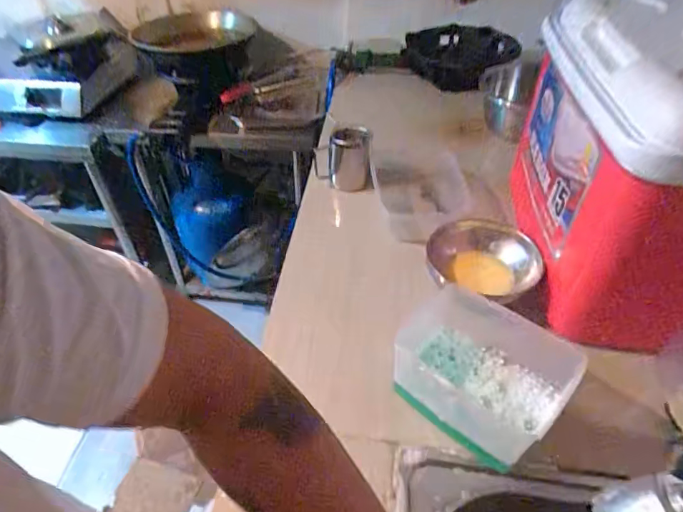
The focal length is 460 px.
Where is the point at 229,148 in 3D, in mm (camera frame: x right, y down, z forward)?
(-316, -303, 1269)

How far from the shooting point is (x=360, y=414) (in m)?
0.540

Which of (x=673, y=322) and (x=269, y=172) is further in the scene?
(x=269, y=172)

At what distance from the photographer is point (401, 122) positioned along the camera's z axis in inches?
49.58

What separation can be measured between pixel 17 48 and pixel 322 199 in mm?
1166

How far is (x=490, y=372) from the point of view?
0.554m

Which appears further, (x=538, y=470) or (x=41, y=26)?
(x=41, y=26)

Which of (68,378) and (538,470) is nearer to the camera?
(68,378)

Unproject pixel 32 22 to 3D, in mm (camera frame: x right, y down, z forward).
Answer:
(-940, -711, 1321)

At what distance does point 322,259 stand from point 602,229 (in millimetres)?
542

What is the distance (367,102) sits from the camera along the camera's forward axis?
4.176ft

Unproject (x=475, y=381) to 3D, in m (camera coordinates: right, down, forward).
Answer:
(0.152, 0.143, 0.538)

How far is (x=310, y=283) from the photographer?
102.5 cm

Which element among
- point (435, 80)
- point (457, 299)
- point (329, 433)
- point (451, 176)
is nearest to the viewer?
point (329, 433)

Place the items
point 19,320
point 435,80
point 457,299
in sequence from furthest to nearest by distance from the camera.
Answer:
point 435,80, point 457,299, point 19,320

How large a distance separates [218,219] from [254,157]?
29.3 cm

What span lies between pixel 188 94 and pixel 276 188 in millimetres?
420

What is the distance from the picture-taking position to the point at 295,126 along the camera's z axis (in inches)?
47.41

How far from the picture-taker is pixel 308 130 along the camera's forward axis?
4.124ft

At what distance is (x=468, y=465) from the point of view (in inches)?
19.95

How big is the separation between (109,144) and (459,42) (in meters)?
0.992

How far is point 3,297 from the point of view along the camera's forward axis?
0.629 ft

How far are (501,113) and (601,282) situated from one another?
0.451 meters
